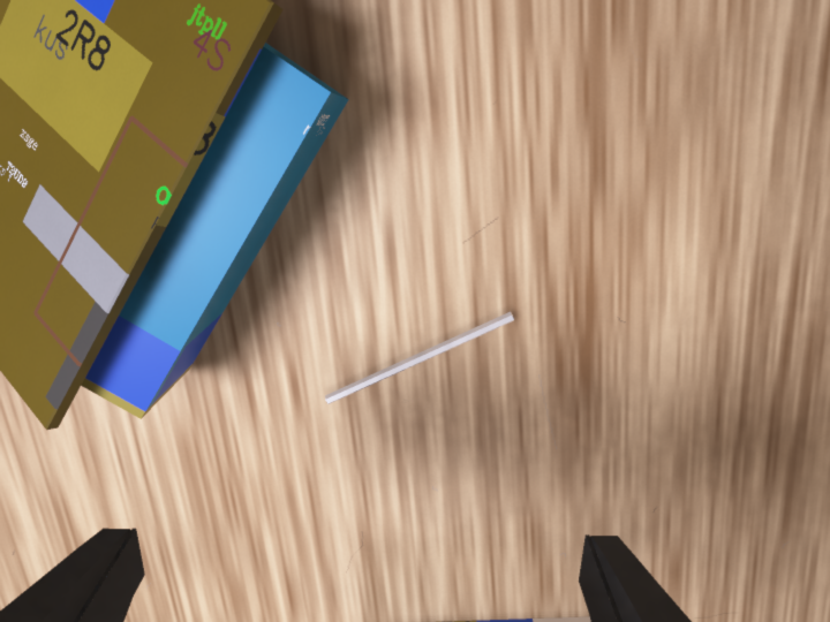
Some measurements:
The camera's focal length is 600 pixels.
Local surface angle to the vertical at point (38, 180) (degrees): 61°
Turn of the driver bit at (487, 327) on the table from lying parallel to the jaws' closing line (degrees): 27°
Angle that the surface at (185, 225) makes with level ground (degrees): 0°
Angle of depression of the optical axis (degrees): 73°
